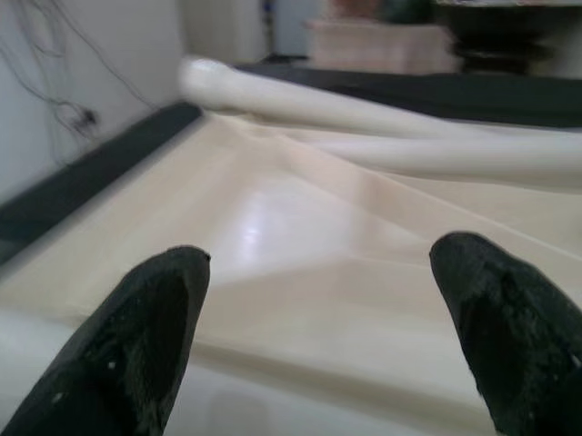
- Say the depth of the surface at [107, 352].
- The distance between the lens and the surface at [107, 352] is 6 cm.
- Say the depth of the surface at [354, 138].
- The distance between the lens and the surface at [354, 138] is 30 cm.
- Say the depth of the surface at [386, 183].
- The distance between the lens and the surface at [386, 183] is 26 cm.
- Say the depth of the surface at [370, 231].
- The distance between the lens and the surface at [370, 231] is 23 cm.
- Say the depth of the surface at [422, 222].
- The distance between the lens and the surface at [422, 222] is 23 cm.
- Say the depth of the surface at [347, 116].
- The distance between the lens and the surface at [347, 116] is 33 cm.
